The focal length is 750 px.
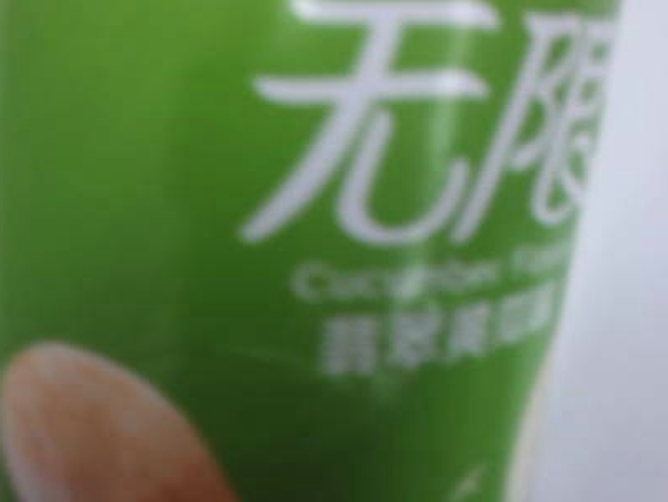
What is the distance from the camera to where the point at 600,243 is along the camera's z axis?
12.2cm

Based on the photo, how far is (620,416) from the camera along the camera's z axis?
0.127 meters

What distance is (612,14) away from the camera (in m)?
0.114

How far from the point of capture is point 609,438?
0.419 feet

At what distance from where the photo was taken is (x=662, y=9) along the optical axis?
11.6 centimetres

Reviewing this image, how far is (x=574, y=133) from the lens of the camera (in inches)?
4.59

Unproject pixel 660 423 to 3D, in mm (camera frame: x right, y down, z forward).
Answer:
(54, 28, 128)

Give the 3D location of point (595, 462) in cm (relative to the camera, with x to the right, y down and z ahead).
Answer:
(4.4, 3.5, 12.9)

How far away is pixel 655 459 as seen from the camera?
5.06 inches

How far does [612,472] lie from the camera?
12.9 cm

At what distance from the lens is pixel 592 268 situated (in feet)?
0.403
